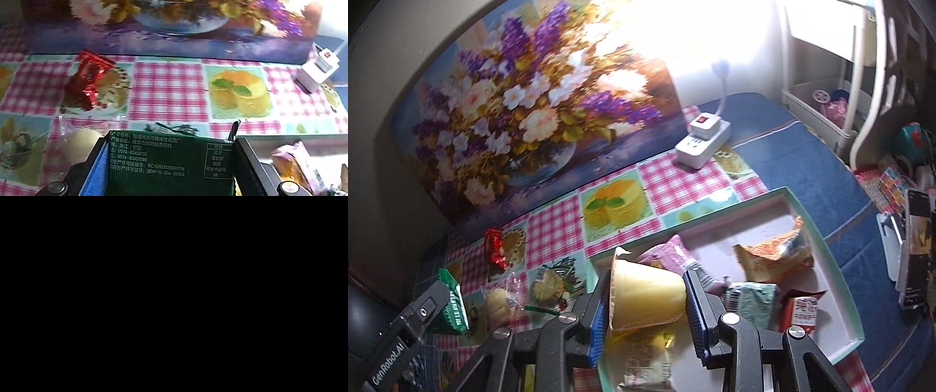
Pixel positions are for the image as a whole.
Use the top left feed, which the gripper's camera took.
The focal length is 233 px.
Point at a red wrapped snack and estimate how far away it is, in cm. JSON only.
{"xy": [88, 78], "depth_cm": 34.4}
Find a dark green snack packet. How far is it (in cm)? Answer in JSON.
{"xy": [169, 173], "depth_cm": 10.8}
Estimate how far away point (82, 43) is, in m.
0.424
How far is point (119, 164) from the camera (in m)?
0.107
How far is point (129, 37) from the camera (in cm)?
41.8
